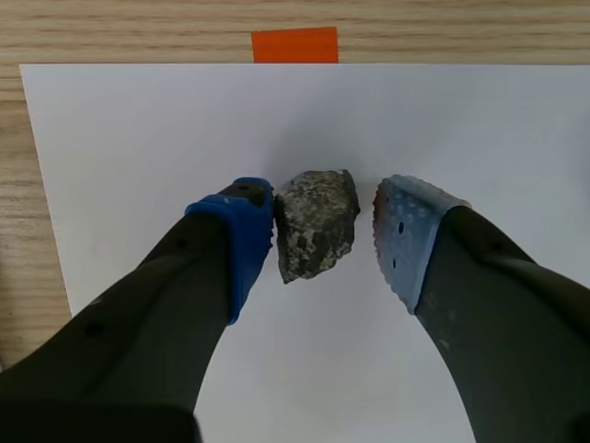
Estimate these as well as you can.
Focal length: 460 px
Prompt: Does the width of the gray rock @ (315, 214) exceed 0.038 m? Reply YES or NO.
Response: NO.

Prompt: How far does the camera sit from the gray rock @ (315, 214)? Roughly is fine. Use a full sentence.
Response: The camera is separated from the gray rock @ (315, 214) by 0.12 m.

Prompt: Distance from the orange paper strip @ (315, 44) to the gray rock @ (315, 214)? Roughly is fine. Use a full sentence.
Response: A straight line from the gray rock @ (315, 214) to the orange paper strip @ (315, 44) would be 0.04 m long.

